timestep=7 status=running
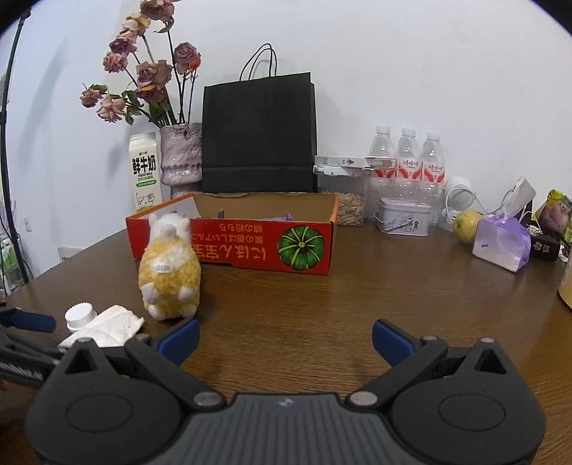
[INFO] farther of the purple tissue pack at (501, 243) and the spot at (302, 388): the purple tissue pack at (501, 243)
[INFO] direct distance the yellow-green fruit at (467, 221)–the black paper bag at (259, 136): 45cm
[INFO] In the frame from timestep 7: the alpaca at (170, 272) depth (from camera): 19cm
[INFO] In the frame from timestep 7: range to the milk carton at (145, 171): 55cm
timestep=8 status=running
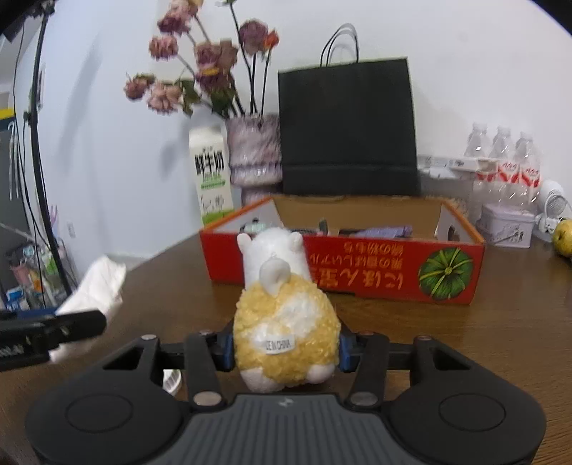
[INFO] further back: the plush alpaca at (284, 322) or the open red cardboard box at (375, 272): the open red cardboard box
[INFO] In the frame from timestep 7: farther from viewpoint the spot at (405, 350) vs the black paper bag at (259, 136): the black paper bag at (259, 136)
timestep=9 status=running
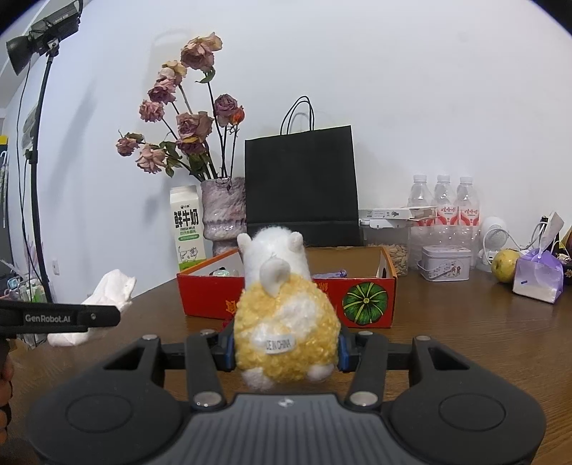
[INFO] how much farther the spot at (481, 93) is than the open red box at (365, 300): 14cm
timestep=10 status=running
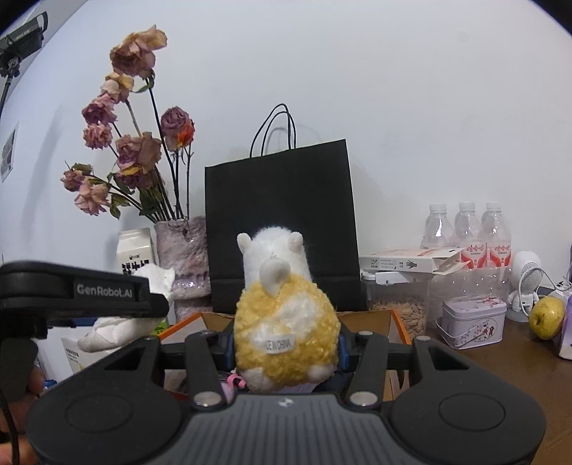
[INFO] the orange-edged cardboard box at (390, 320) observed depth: 37cm
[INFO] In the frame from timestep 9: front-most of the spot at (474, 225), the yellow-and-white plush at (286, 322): the yellow-and-white plush at (286, 322)
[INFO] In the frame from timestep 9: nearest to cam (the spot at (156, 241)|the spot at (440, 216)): the spot at (440, 216)
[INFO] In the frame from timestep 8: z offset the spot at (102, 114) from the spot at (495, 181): 35cm
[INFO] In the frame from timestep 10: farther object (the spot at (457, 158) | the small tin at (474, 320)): the spot at (457, 158)
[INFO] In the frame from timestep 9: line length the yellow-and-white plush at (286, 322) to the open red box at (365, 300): 24cm
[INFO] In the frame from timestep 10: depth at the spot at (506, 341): 30cm
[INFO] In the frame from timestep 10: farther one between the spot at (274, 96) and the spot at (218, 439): the spot at (274, 96)
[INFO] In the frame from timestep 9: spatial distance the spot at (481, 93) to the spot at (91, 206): 146cm
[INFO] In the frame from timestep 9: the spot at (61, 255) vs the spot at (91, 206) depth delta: 15cm
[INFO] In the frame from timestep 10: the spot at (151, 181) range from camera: 40cm
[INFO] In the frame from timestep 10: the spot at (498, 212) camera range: 38cm
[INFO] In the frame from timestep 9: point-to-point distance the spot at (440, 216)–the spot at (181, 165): 63cm
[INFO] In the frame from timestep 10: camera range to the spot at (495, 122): 37cm
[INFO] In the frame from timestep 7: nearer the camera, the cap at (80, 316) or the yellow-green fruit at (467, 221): the cap
